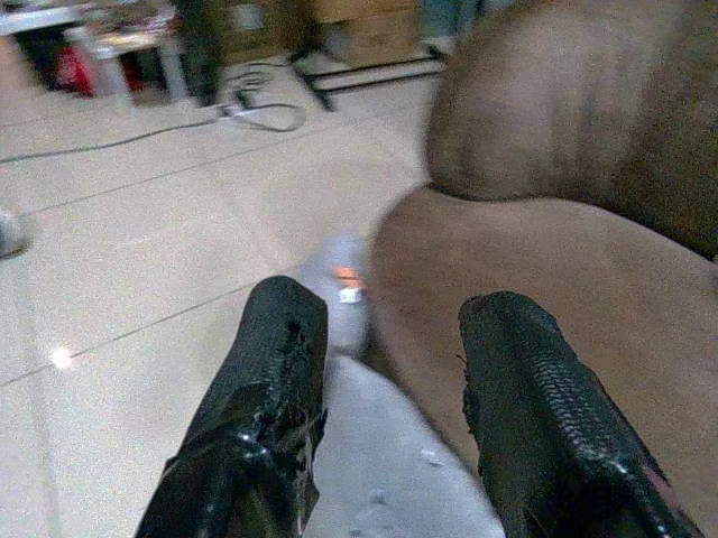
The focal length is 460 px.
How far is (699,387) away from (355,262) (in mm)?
470

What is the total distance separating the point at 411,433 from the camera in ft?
1.712

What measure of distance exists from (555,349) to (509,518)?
0.097ft

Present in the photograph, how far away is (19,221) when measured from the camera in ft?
4.140

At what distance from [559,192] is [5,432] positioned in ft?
3.707

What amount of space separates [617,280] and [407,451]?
0.389m

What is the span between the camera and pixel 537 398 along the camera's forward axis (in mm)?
63

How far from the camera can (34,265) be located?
115.3 cm

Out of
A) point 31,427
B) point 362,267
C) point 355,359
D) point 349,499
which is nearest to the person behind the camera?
point 349,499

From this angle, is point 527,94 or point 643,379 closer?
point 643,379

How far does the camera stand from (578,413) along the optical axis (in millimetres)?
58

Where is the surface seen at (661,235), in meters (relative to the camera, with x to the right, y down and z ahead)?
(0.504, -0.051, 0.760)

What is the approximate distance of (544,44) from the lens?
2.187 ft

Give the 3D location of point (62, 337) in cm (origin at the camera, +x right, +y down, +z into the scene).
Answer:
(-66.8, 16.0, 100.8)

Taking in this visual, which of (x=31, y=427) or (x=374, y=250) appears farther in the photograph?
(x=31, y=427)

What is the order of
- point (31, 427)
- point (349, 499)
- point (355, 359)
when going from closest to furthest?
1. point (349, 499)
2. point (355, 359)
3. point (31, 427)

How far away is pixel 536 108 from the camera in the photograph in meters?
0.702

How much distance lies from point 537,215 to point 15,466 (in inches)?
40.61

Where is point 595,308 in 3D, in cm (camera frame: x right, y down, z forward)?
(30.6, 5.6, 59.3)

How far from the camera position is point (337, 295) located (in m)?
0.659

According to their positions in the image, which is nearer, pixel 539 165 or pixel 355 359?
pixel 355 359

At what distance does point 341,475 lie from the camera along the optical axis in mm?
537
